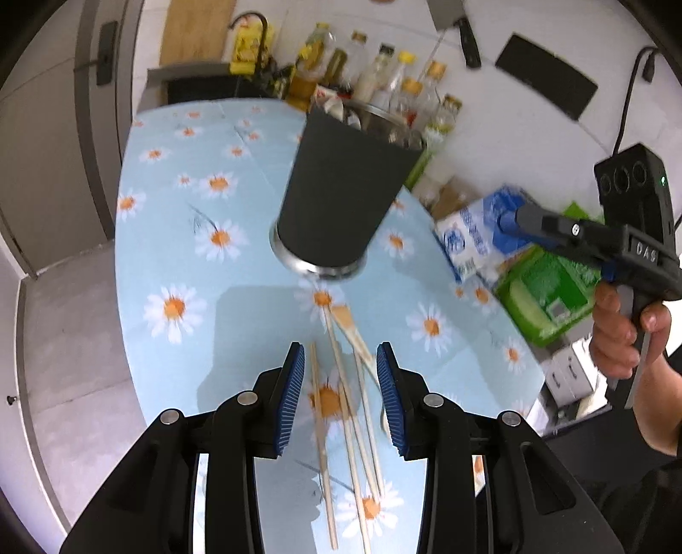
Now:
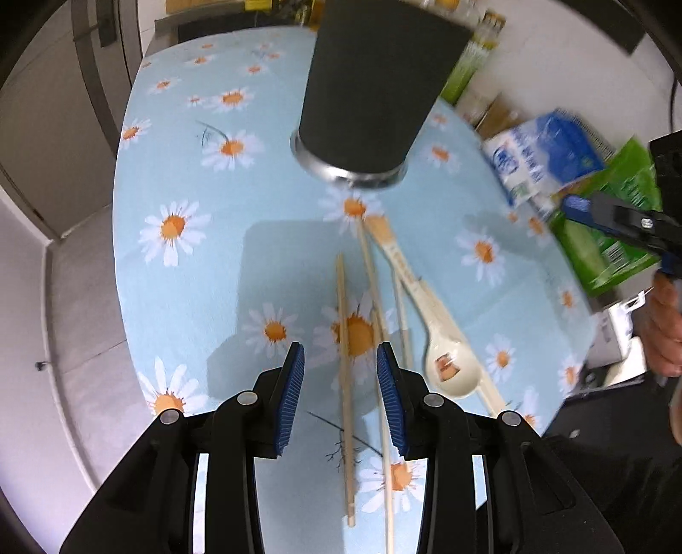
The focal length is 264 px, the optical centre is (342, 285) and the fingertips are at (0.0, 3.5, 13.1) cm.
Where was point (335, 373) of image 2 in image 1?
[312, 429]
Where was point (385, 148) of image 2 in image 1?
[347, 243]
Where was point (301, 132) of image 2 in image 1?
[279, 228]
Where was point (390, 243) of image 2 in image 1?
[352, 328]
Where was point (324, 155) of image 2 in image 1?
[297, 251]
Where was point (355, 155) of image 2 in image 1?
[323, 251]
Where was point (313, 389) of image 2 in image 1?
[295, 441]
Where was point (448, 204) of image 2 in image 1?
[401, 287]
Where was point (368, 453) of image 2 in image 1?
[342, 490]
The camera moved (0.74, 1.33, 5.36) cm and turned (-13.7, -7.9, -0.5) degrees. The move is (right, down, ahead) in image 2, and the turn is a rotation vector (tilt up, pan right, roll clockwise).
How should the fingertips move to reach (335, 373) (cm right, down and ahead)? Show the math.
Same point in image 1: (312, 429)
Lens distortion: too large to triangulate
Depth by eye ≈ 16.1 cm
Right of the camera ≈ -0.5 cm
Down from the camera ≈ 5.6 cm
Offset = (right, down, depth) - fingertips = (-0.5, 5.6, 16.1) - (0.0, 3.5, 13.1) = (-0.5, 2.1, 3.0) cm
Between the fingers? no
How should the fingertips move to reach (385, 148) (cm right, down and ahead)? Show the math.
Same point in image 1: (347, 243)
Lens distortion: too large to triangulate
Depth by eye ≈ 19.2 cm
Right of the camera ≈ 3.4 cm
Down from the camera ≈ -11.1 cm
Offset = (right, down, depth) - fingertips = (3.4, -11.1, 19.2) - (0.0, 3.5, 13.1) = (3.4, -14.6, 6.1) cm
Between the fingers? no
